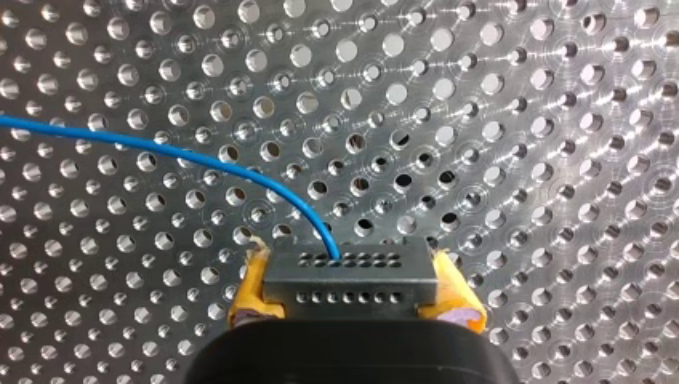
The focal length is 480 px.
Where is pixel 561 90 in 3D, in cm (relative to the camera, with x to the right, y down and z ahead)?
(9.2, -4.8, 20.3)

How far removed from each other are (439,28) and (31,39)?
0.602 feet

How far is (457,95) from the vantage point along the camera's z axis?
20.8 centimetres

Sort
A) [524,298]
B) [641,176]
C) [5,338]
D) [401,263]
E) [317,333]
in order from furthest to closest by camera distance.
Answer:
1. [5,338]
2. [524,298]
3. [641,176]
4. [401,263]
5. [317,333]

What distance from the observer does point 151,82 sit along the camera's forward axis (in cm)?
21.9

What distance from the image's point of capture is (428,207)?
8.81 inches

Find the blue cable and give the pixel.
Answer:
[159,149]

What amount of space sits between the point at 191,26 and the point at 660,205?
22.0 centimetres

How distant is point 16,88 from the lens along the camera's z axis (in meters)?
0.228

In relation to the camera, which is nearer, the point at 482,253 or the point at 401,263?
the point at 401,263

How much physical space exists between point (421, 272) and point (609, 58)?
140 millimetres

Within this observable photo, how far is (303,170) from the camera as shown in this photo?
0.733ft

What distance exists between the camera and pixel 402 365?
0.084 metres

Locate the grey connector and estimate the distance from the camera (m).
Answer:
(345,293), 0.122 m

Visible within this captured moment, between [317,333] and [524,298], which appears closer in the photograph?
[317,333]

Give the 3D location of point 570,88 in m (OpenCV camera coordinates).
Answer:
(0.096, -0.049, 0.203)

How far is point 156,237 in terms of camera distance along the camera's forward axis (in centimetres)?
24.1

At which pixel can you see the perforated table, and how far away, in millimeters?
(521,120), 208 millimeters

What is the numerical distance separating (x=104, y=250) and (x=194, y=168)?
0.218 ft

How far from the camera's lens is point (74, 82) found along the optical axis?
223 millimetres
